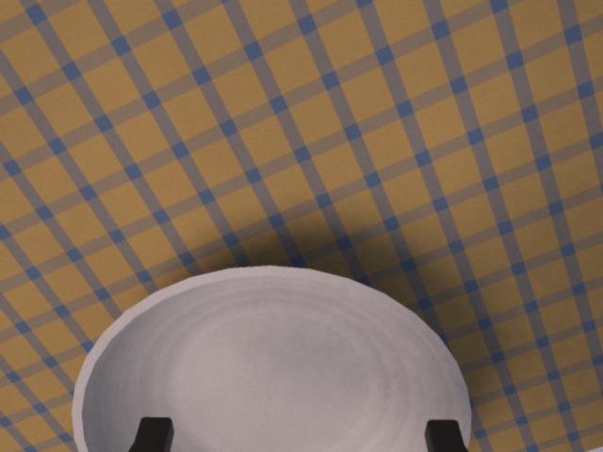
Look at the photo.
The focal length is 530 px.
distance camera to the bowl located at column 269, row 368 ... 7.1 inches
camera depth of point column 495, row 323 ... 7.0 inches
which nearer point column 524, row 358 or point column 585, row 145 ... point column 585, row 145
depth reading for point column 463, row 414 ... 6.4 inches
